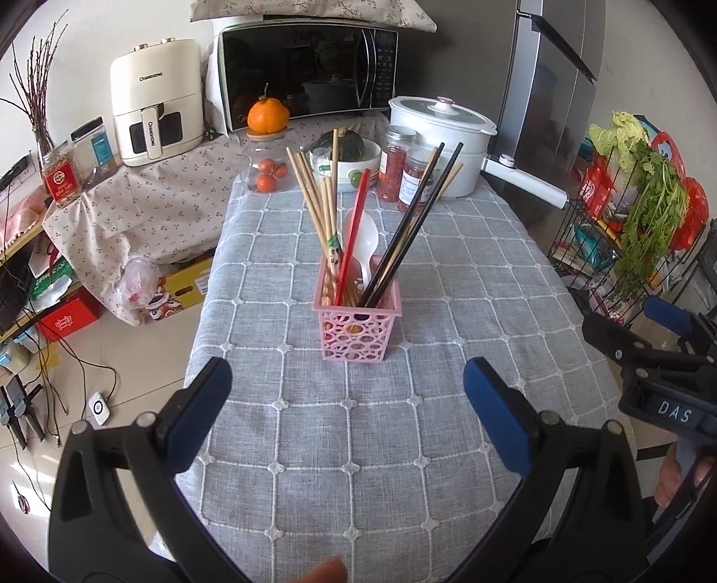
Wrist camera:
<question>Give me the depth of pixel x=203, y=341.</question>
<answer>approximately 0.312 metres</answer>
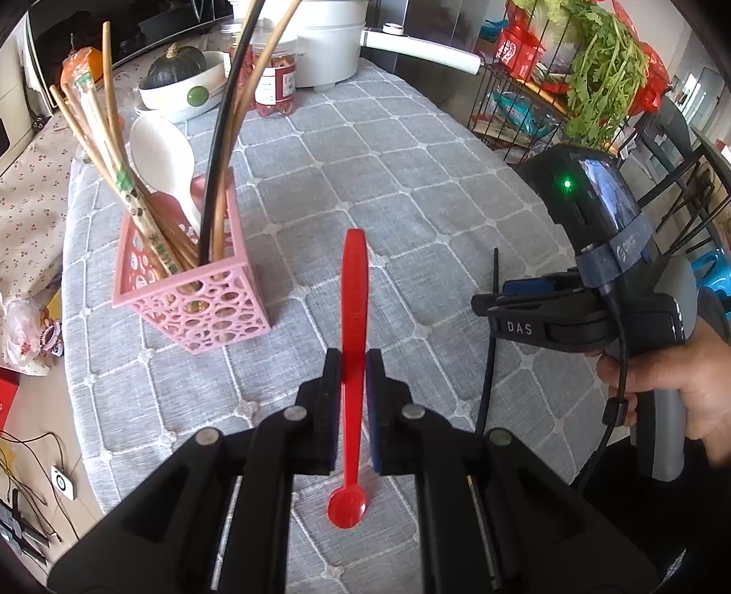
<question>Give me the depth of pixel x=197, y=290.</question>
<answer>approximately 0.128 metres</answer>
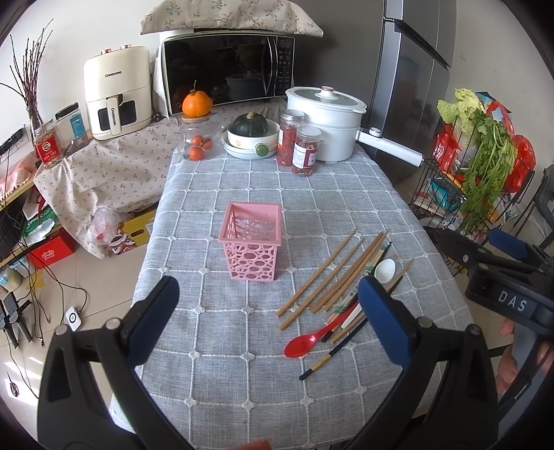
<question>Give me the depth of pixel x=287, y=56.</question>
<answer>approximately 0.596 metres</answer>
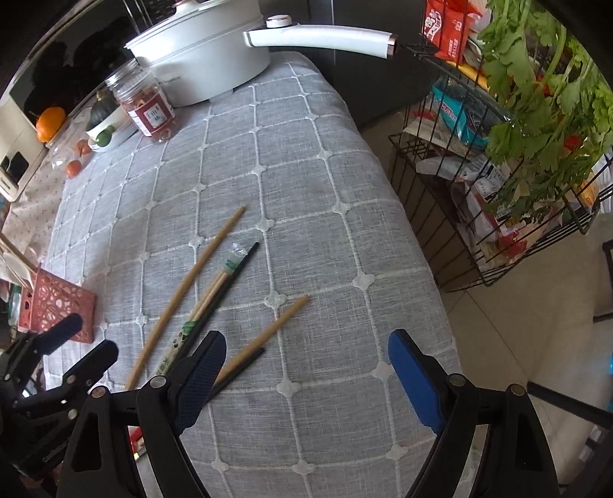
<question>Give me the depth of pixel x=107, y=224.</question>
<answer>approximately 0.241 metres</answer>
